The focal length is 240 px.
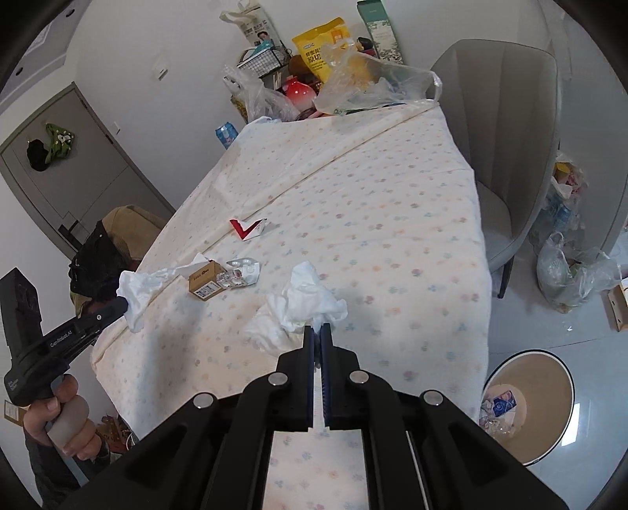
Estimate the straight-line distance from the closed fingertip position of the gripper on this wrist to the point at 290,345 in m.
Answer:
0.016

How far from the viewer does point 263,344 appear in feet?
0.456

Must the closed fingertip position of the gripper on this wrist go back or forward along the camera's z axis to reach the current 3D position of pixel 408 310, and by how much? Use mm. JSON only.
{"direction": "forward", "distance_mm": 48}

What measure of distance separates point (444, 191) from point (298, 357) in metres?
0.242

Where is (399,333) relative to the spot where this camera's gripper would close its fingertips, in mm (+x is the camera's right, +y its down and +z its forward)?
(63, 12, 41)

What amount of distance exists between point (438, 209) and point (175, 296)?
0.384m

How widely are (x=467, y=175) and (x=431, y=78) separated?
0.232m

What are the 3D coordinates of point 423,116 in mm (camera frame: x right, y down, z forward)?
(217, -303, 370)

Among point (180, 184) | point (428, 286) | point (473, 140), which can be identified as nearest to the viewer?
point (428, 286)

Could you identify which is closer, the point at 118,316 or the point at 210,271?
the point at 118,316

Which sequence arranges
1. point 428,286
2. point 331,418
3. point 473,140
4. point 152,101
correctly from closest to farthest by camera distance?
point 331,418 → point 428,286 → point 473,140 → point 152,101

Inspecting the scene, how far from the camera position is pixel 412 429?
0.064 metres

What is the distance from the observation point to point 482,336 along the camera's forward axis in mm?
141

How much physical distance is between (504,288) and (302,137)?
0.869 m

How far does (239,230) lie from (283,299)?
0.774ft

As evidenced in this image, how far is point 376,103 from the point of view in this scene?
36.1cm

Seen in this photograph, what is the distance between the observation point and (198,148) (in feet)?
3.958

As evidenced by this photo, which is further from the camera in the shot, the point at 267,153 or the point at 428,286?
the point at 267,153

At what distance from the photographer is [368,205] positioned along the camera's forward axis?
0.889 feet

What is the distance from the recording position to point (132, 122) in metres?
1.050

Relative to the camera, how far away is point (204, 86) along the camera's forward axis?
863 mm

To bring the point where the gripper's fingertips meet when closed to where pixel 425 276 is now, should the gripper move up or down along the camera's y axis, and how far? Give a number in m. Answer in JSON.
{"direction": "up", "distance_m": 0.030}

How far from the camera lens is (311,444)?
0.143 metres

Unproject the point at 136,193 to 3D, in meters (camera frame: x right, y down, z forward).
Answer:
(-1.384, -0.590, 1.437)

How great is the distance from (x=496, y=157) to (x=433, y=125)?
336mm

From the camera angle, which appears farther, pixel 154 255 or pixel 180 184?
pixel 180 184

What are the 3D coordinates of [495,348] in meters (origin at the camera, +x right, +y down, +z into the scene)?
(0.661, 0.289, 0.657)
